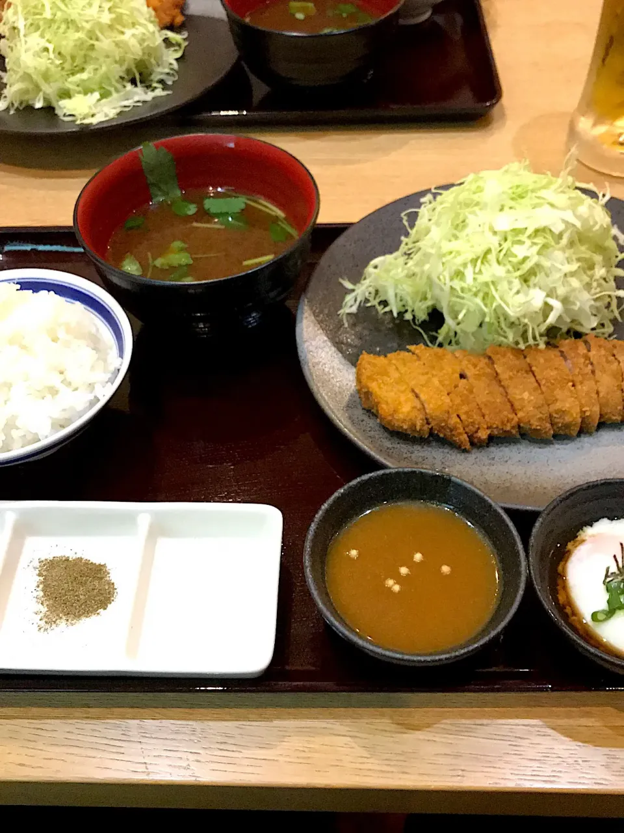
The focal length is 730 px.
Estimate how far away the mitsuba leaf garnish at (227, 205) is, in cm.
45.0
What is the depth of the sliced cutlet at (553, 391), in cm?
38.3
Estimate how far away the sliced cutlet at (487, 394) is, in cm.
38.2
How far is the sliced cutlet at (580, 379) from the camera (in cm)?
38.6
